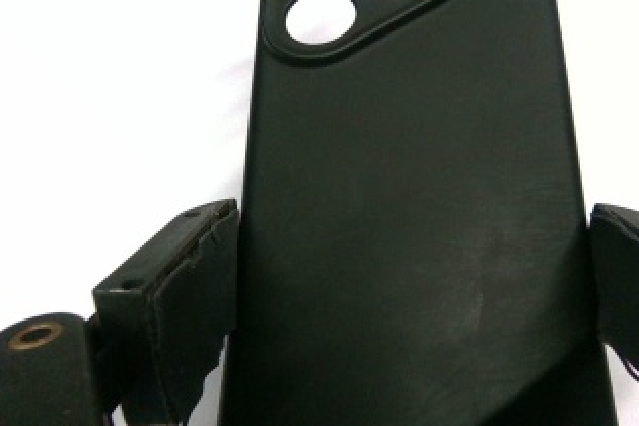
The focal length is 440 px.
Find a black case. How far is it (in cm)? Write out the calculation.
Location: (414, 349)
Edge pixels: (244, 213), (583, 213)
Apparent span = 583 - 244 = 339 px
Real span: about 6.6 cm
Distance = focal length * real span / apparent span = 440 * 6.6 / 339 = 8.6 cm
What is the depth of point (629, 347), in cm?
7.4
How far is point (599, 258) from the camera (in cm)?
8.1
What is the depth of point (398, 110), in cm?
9.2
